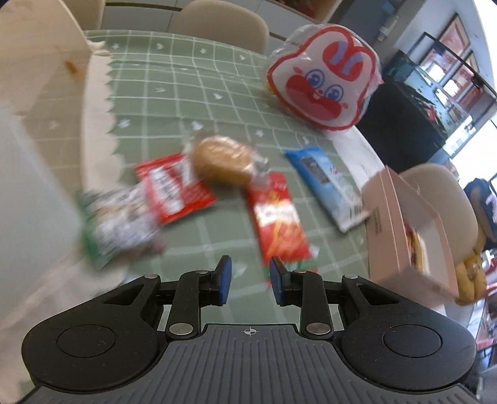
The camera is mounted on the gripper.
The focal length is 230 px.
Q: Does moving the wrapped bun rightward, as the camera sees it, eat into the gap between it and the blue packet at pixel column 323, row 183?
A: yes
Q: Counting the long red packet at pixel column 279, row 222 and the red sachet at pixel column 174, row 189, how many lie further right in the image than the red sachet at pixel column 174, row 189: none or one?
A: one
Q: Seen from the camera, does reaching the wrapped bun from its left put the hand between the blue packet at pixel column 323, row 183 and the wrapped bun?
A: no
